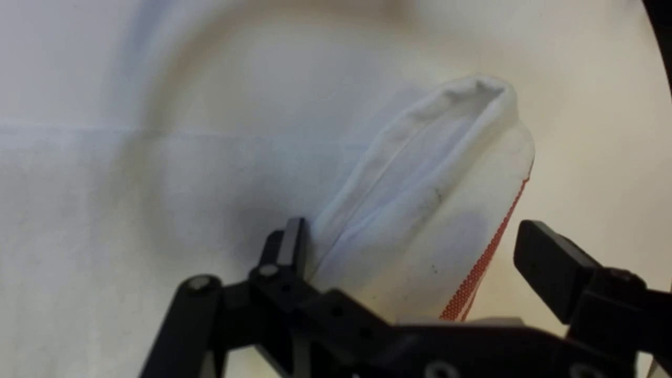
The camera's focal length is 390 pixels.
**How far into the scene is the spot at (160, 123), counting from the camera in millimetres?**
Around 131 millimetres

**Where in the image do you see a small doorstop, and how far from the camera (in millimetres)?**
I don't see a small doorstop.

